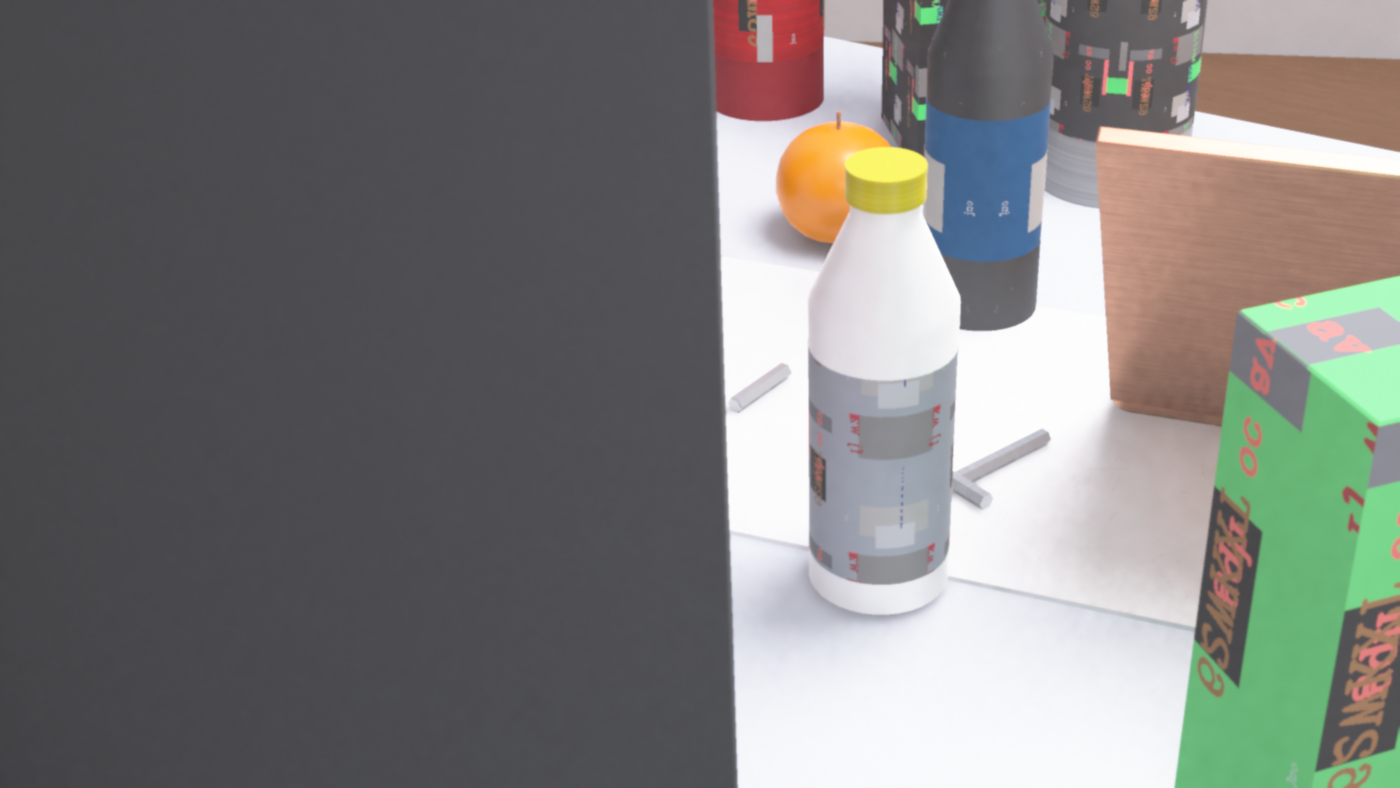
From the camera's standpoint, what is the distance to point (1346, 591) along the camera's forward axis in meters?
0.532

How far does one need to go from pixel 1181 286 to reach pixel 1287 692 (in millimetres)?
237

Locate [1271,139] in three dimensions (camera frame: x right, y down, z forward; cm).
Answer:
(34.8, -15.5, 113.9)

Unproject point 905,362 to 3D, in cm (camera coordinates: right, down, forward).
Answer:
(7.6, -1.2, 69.4)

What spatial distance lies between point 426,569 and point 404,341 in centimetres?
6.4

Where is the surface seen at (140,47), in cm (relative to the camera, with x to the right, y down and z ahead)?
(-11.7, -7.3, 39.2)

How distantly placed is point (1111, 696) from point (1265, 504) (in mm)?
171

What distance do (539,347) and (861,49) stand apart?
0.911 m

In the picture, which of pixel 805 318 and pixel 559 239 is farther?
pixel 805 318

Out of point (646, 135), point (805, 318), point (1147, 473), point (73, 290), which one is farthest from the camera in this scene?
point (805, 318)

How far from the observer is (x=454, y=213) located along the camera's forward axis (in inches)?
15.89

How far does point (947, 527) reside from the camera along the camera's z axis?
75.4 cm

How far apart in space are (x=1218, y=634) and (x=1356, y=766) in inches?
2.34

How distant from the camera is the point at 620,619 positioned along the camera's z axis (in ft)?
1.500

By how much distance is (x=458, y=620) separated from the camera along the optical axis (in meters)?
0.464

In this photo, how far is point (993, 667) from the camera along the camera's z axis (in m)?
0.729

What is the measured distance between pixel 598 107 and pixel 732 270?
0.628m

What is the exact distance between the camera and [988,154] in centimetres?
89.6

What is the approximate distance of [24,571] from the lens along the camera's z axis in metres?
0.473

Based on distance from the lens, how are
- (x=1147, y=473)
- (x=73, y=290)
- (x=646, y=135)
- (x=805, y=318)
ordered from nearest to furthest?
(x=646, y=135) < (x=73, y=290) < (x=1147, y=473) < (x=805, y=318)

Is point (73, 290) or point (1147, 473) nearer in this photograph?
point (73, 290)

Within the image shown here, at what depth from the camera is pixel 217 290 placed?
0.422 metres
